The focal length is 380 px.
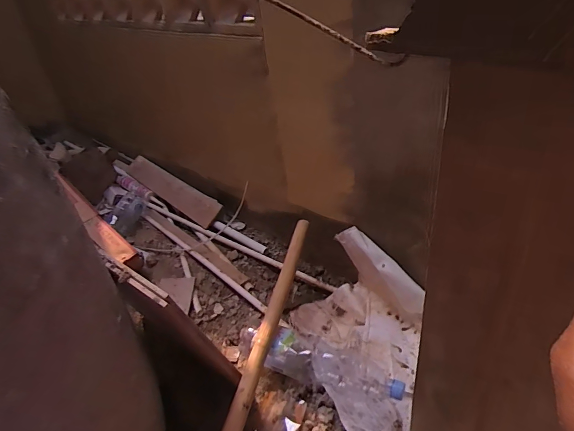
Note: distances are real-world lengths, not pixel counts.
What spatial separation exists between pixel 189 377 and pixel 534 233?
0.717 m

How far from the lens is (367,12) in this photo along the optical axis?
0.643 metres

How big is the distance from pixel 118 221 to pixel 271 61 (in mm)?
736

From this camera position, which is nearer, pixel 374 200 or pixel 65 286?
pixel 65 286

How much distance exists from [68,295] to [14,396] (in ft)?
0.305

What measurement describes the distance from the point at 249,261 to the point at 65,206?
717mm

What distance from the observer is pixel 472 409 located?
527mm

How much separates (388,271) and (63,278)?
63.3 centimetres

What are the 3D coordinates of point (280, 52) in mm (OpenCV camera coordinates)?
(-14, -372, 870)

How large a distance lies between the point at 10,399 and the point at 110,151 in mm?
1226

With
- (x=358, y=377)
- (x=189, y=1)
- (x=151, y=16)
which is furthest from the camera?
(x=151, y=16)

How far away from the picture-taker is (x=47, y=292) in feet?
1.152

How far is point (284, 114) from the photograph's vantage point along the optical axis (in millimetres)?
944

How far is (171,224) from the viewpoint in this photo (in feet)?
4.135

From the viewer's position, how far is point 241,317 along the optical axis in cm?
92.9

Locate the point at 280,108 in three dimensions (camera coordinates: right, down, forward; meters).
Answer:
(-0.016, -0.258, 0.922)

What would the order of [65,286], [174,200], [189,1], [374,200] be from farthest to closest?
[174,200] → [189,1] → [374,200] → [65,286]

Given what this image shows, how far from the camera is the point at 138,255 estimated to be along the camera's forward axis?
1.049m

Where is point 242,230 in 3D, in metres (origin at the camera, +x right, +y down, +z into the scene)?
(-0.144, 0.048, 1.239)

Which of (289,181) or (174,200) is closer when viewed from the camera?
(289,181)

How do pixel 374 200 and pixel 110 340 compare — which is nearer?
pixel 110 340

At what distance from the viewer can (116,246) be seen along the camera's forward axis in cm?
101.1

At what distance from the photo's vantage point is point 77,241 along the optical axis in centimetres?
43.4
